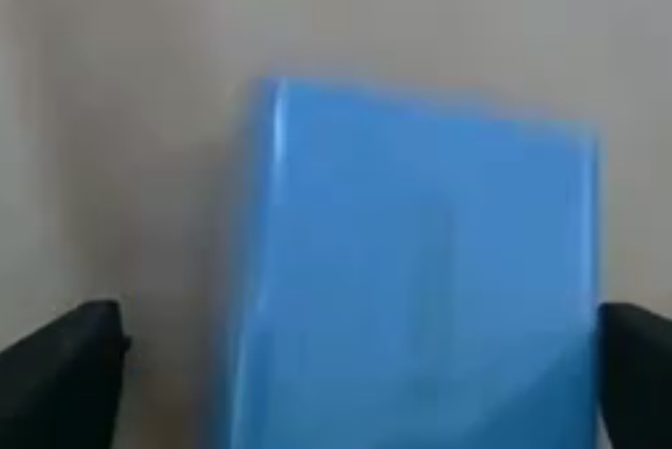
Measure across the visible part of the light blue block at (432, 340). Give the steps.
Physical span: about 4.2 cm
Endpoints: (223, 330), (595, 349)
Span in the image = sqrt((595 - 223)^2 + (349 - 330)^2) = 372 px
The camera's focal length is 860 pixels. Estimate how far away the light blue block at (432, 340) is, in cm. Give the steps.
Distance from the camera = focal length * physical span / span in the image = 860 * 4.2 / 372 = 9.7 cm
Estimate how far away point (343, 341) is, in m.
0.09
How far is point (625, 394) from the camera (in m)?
0.10
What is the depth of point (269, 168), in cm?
9.4
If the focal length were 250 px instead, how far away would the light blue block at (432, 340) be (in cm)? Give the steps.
Distance from the camera = focal length * physical span / span in the image = 250 * 4.2 / 372 = 2.8 cm
